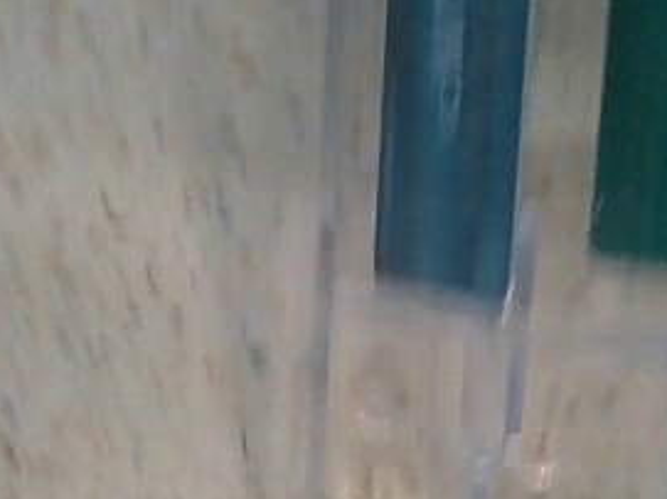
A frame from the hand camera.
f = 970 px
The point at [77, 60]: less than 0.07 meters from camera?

no

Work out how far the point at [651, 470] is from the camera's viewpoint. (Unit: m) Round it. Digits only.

0.15

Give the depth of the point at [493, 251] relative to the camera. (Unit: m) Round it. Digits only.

0.15

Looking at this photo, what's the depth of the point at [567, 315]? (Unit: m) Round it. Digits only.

0.15

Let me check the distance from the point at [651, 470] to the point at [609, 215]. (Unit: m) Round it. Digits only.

0.04

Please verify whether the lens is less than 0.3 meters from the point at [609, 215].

yes

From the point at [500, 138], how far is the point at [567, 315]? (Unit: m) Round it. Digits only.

0.03

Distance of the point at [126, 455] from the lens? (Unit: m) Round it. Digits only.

0.16

